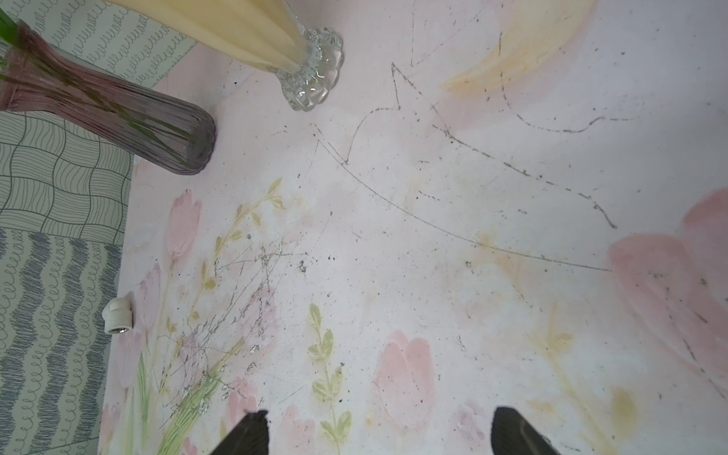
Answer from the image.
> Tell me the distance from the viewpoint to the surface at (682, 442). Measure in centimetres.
About 15.3 cm.
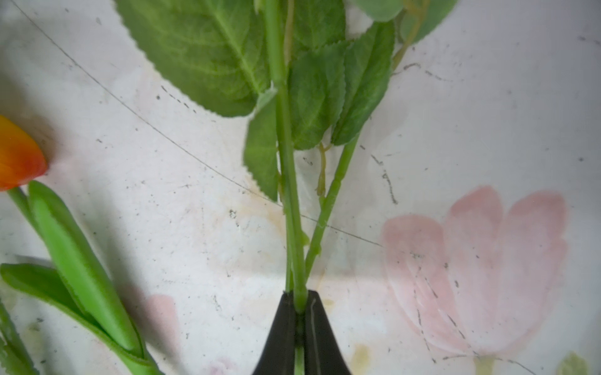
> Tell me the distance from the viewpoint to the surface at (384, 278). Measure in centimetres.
About 12.4 cm.
